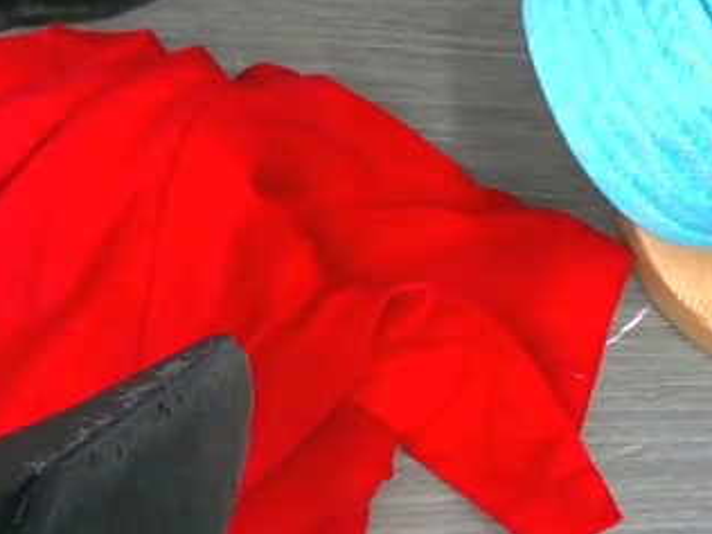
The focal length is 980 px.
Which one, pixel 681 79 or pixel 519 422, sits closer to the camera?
pixel 681 79

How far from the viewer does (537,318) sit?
0.346 metres

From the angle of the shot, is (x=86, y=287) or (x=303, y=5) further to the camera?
(x=303, y=5)

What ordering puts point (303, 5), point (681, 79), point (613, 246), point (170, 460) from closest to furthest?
1. point (170, 460)
2. point (681, 79)
3. point (613, 246)
4. point (303, 5)

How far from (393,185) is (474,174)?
37 mm

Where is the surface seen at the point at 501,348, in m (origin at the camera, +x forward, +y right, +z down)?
(0.318, 0.048, 0.027)

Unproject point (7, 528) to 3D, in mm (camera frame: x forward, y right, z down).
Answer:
(91, -29, 22)

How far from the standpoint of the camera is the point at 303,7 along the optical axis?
402mm

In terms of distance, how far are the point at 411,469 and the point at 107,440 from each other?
0.797 ft

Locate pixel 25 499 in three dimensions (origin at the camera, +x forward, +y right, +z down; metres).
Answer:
(0.094, -0.029, 0.021)

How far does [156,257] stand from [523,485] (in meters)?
0.137

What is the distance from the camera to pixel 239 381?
0.151m

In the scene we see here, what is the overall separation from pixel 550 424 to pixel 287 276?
9.9cm

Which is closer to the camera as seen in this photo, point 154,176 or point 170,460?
point 170,460

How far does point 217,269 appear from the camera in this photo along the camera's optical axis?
30.6cm

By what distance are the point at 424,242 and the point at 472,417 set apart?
0.209ft

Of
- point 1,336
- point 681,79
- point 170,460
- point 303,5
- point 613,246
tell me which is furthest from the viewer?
point 303,5

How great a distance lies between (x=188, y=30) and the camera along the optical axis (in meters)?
0.399

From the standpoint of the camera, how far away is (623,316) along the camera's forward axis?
0.358 meters

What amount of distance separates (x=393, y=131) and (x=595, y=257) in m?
0.089

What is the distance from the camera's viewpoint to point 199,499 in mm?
133

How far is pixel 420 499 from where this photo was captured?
1.111ft

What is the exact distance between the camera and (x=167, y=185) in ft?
1.007
